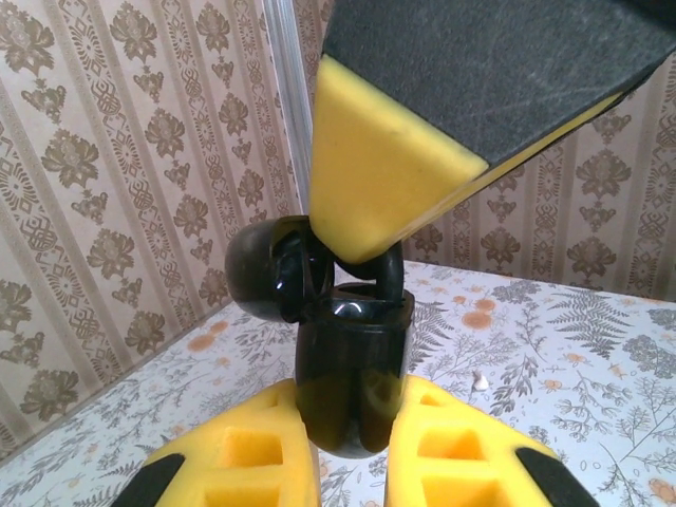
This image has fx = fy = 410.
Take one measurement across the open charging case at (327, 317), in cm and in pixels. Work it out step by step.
True size ≈ 5.4 cm
Edges: (302, 216), (364, 458)
Size in the image = √((364 − 302)² + (458 − 216)²) = 250 px
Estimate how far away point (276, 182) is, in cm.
83.3
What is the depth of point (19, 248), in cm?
48.6
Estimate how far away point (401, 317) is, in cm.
8.1
